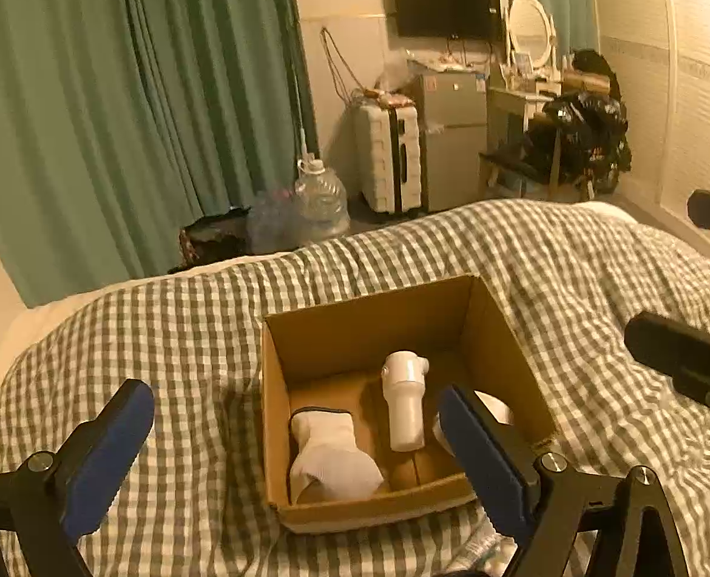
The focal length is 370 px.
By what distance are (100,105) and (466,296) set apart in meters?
1.509

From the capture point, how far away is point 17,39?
1.760ft

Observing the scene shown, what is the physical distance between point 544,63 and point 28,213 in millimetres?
2856

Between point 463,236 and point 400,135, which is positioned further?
point 400,135

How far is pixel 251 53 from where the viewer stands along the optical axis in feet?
5.854

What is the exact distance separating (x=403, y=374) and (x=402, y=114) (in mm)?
1654

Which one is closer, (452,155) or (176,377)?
(176,377)

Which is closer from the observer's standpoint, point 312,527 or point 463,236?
point 312,527

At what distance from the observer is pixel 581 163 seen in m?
1.241

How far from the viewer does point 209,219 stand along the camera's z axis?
7.107 feet

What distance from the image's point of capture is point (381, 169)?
186.8 centimetres

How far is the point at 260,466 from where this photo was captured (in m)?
0.322

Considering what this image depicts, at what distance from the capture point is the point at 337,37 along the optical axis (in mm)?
1791

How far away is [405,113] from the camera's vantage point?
1.707 meters

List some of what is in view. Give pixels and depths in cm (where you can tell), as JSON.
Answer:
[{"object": "open cardboard box", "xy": [485, 307], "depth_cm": 35.4}, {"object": "white bottle", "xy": [403, 399], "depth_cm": 34.9}, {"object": "checked bedspread", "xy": [200, 327], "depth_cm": 40.7}, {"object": "white sock", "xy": [334, 454], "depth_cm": 29.6}, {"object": "small fridge", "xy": [453, 133], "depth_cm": 186.0}, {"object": "large water jug", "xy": [321, 199]}]

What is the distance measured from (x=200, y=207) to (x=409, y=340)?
2145 mm

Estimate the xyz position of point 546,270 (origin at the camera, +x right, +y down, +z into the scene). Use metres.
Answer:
(0.244, -0.021, 0.429)

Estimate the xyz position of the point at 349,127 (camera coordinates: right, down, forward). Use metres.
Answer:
(-0.008, -0.964, 2.114)
